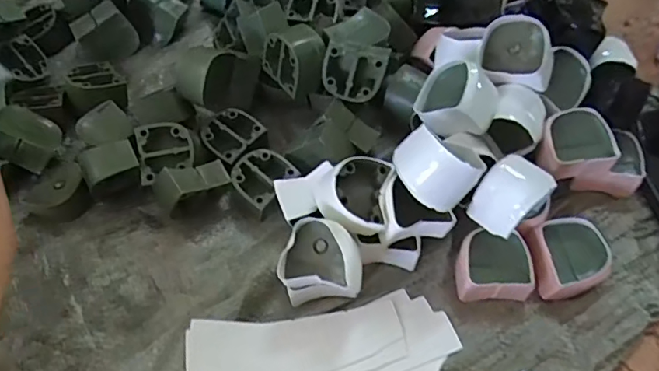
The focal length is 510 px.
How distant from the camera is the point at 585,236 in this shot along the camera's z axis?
341 mm

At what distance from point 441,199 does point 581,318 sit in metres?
0.12

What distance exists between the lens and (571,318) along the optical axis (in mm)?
333

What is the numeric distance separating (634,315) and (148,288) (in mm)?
322

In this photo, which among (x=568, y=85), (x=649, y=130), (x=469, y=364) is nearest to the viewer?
(x=469, y=364)

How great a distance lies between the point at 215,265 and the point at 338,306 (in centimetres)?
9.0

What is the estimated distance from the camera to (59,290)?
34.6 cm

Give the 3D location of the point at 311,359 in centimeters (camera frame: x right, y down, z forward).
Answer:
(-1.2, 11.0, 32.0)

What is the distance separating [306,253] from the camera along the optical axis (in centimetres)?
31.6

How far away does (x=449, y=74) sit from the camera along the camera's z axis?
0.36m

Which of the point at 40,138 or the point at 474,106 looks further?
the point at 40,138

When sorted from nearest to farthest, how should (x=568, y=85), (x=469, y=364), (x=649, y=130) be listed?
1. (x=469, y=364)
2. (x=568, y=85)
3. (x=649, y=130)

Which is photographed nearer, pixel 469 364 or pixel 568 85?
pixel 469 364

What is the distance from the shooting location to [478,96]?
0.34m

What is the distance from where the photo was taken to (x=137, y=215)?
384 millimetres

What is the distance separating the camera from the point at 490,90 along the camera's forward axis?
0.35m

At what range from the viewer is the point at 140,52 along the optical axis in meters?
0.48

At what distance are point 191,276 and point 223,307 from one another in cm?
3.9

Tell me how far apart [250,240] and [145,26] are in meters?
0.24

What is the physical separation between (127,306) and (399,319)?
183mm

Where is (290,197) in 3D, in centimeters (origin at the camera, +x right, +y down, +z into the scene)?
(-2.7, 0.8, 35.1)

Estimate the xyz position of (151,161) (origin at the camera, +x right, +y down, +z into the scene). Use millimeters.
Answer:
(-129, -18, 369)
